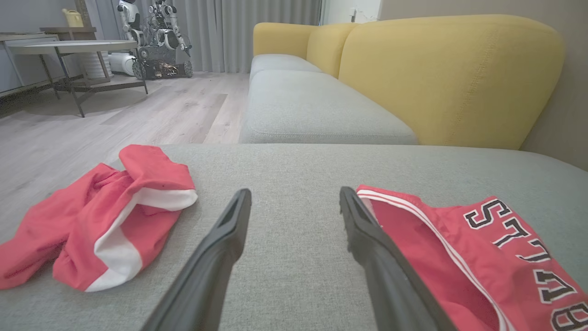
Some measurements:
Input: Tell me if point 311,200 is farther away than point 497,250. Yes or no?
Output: Yes.
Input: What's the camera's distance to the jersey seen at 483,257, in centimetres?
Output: Approximately 19.1 centimetres.
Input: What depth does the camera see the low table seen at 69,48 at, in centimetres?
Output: Approximately 135.7 centimetres.
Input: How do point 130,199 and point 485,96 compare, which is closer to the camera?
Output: Point 130,199.
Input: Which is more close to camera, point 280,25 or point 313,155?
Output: Point 313,155.
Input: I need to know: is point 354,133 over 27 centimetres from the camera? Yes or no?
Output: Yes.
